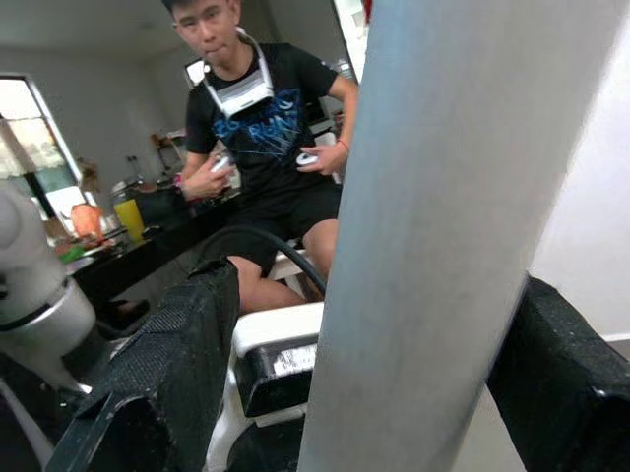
depth of the spot at (363, 348)
=> 0.07 m.
depth of the spot at (259, 58)
=> 1.00 m.
depth of the spot at (366, 202)
=> 0.06 m.
depth of the spot at (420, 442)
=> 0.07 m.
